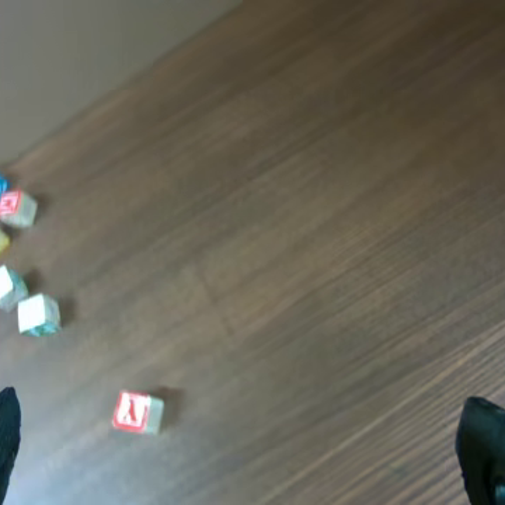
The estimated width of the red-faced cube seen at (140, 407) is 39 mm.
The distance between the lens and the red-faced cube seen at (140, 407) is 388 mm.
